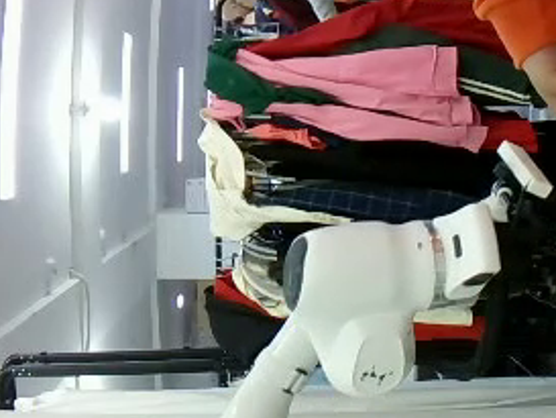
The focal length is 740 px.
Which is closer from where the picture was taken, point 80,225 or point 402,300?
point 402,300

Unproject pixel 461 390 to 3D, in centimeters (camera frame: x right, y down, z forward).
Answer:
(61.6, 61.5, 240.3)

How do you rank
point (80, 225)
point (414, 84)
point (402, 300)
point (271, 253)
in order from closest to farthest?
point (402, 300) → point (414, 84) → point (271, 253) → point (80, 225)

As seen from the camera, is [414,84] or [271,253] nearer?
[414,84]

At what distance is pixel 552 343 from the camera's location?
102.92 inches

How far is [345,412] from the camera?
219.8 centimetres

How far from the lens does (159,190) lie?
5998 mm

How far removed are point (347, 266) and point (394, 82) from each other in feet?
4.12

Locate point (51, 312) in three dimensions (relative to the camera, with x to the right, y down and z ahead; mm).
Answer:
(-1223, 529, 3826)

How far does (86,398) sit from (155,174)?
372.0cm

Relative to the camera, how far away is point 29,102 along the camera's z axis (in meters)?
3.66

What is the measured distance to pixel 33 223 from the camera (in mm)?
3680

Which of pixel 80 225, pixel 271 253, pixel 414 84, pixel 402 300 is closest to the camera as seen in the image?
pixel 402 300

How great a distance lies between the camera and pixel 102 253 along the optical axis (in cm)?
474.9

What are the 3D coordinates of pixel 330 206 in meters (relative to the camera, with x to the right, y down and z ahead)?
(0.139, -0.006, 1.955)

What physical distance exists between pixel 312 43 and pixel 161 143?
13.785 feet

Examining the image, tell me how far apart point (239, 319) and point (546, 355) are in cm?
130.5

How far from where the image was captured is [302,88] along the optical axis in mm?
1911

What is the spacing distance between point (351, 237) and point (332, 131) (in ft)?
4.09

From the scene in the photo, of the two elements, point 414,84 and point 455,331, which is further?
point 455,331

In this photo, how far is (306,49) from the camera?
6.257ft

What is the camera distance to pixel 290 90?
6.295ft

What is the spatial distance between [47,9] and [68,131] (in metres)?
0.74
